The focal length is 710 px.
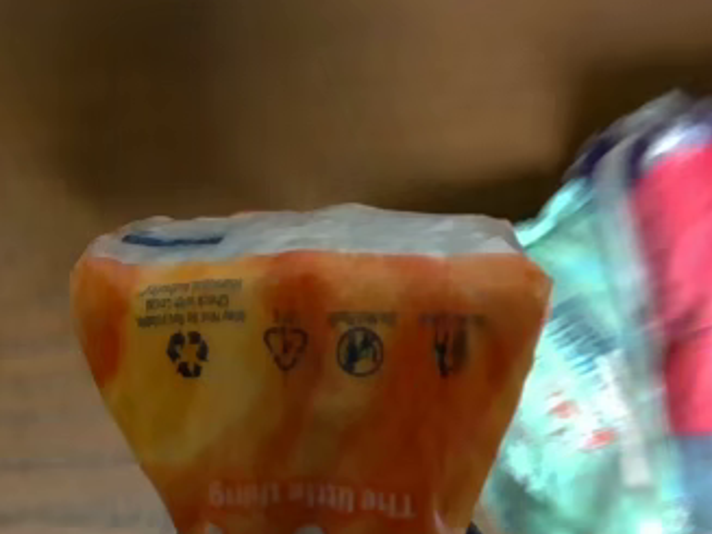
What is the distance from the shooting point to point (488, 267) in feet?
0.247

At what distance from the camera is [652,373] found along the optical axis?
0.192 meters

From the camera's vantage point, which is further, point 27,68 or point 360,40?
point 360,40

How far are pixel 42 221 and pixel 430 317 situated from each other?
0.160 metres

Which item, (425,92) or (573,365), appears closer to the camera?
(573,365)

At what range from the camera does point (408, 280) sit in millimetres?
73

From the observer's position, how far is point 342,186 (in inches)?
8.61

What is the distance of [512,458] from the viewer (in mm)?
207

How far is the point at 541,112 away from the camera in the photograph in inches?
9.29

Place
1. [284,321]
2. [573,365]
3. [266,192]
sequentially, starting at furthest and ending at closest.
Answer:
[266,192] → [573,365] → [284,321]

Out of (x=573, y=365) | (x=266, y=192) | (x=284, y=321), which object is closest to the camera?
(x=284, y=321)

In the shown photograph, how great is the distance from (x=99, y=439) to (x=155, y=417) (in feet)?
0.465

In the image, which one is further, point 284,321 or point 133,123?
point 133,123

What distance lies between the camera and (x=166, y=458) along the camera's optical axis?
0.071 m

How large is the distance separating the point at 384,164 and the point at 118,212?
8.1 cm

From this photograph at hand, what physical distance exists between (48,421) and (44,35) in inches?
4.34

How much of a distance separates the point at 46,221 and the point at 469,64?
0.454 feet

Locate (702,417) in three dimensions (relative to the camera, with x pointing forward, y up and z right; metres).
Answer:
(0.191, -0.040, 0.092)

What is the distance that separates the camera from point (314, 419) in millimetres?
69

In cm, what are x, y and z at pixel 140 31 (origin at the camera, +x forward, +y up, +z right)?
(20.6, 6.9, -6.3)

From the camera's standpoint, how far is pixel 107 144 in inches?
7.97

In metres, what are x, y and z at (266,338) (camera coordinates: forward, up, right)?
(0.070, -0.007, -0.009)
